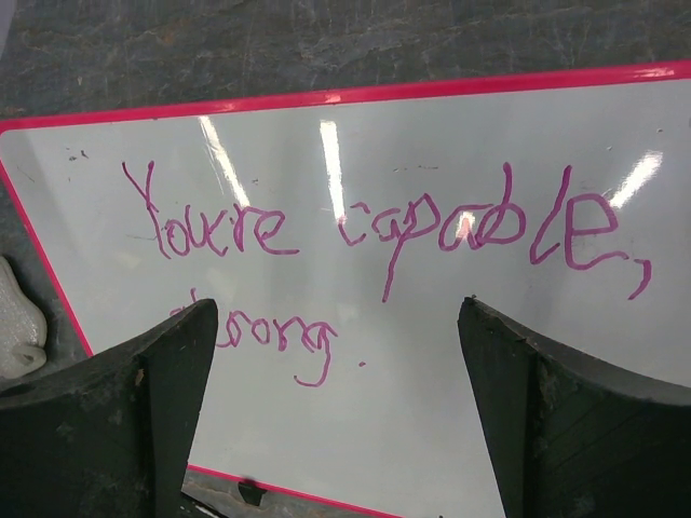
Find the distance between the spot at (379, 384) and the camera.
Seen from the camera, the spot at (379, 384) lies at a depth of 0.250 metres.
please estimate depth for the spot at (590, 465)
In this image, the depth of the spot at (590, 465) is roughly 0.073 metres.
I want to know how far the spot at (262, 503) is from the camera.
In camera coordinates, the spot at (262, 503) has a depth of 0.373 metres.
